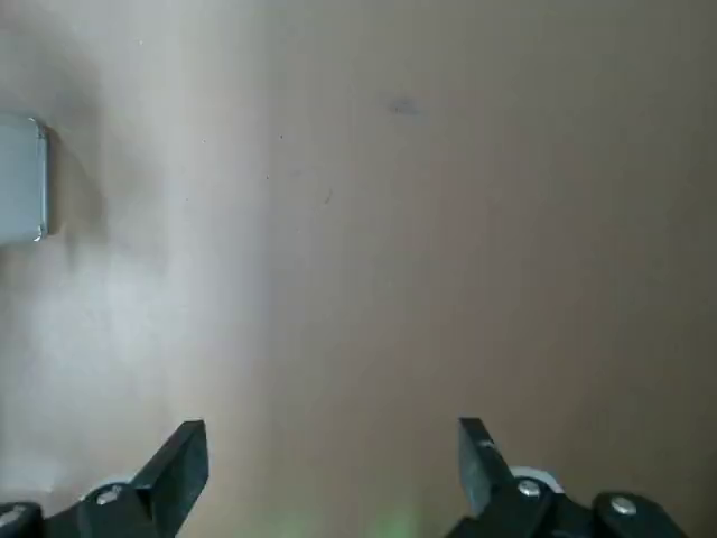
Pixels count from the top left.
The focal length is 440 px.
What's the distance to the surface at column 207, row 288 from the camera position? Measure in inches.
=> approx. 23.9 inches
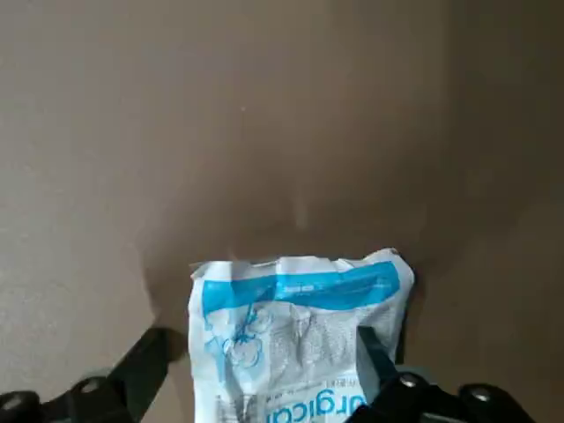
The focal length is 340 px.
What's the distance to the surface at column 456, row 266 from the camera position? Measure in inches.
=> approx. 6.2 inches
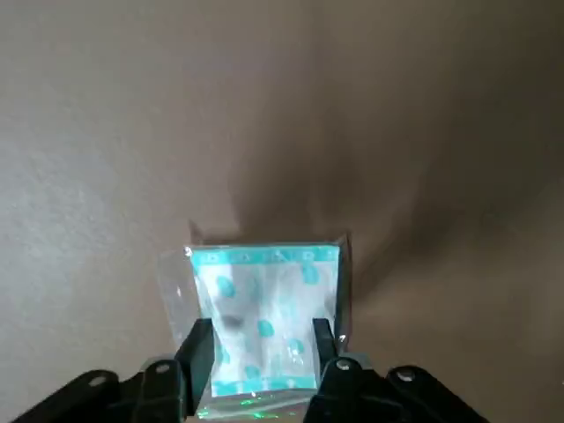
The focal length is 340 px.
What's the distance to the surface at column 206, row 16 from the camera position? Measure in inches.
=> approx. 4.5 inches
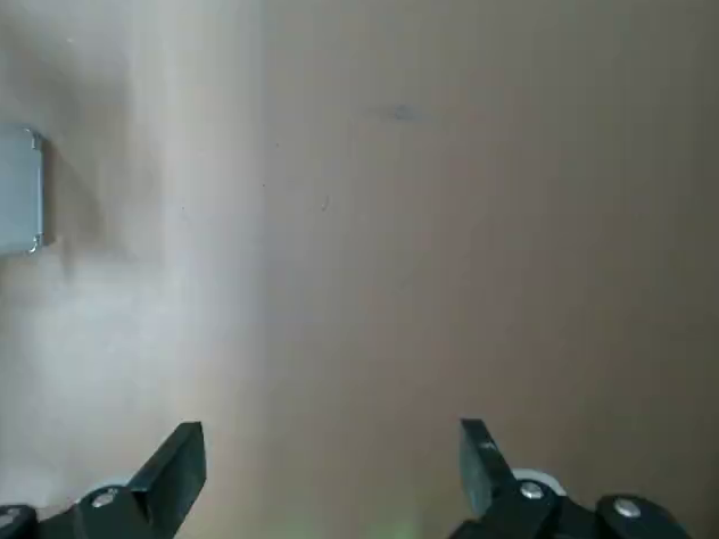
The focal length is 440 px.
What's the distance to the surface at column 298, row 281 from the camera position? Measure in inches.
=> approx. 23.6 inches
